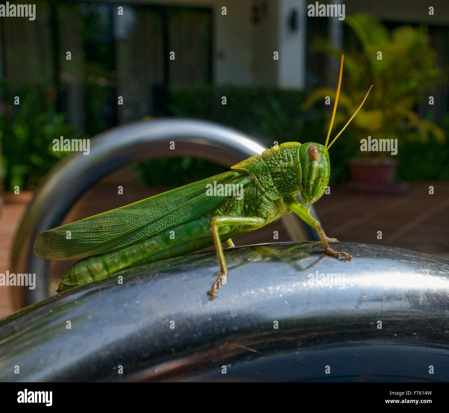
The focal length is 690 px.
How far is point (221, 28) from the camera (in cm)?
538.9
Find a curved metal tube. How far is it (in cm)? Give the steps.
Position in the image: (115, 158)
Edges: (18, 230), (233, 129)
Apparent span = sqrt((233 - 18)^2 + (230 - 129)^2) = 238 px
Real span: about 26.1 cm
Depth = focal length * real span / apparent span = 690 * 26.1 / 238 = 75.7 cm
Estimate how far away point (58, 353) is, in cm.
43.3
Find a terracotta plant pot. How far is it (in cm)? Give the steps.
Position in the image: (375, 175)
Edges: (350, 168), (407, 184)
Apparent span = sqrt((407 - 350)^2 + (184 - 168)^2) = 59 px
Real span: about 36.1 cm
Depth = focal length * real span / apparent span = 690 * 36.1 / 59 = 422.2 cm
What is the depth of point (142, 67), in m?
5.468
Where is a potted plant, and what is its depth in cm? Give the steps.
Position in the image: (384, 100)
Edges: (375, 190), (384, 28)
Apparent span = sqrt((384 - 375)^2 + (190 - 28)^2) = 162 px
Real span: about 99.4 cm
Depth = focal length * real span / apparent span = 690 * 99.4 / 162 = 423.4 cm
